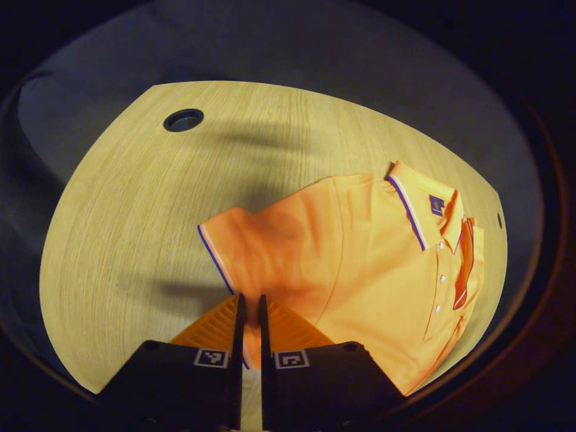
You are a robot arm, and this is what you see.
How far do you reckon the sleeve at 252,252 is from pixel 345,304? roughly 3.8 inches
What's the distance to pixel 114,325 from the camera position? roughly 3.7 inches
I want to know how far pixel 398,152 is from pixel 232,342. roughly 12.2 inches
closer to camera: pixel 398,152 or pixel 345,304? pixel 345,304
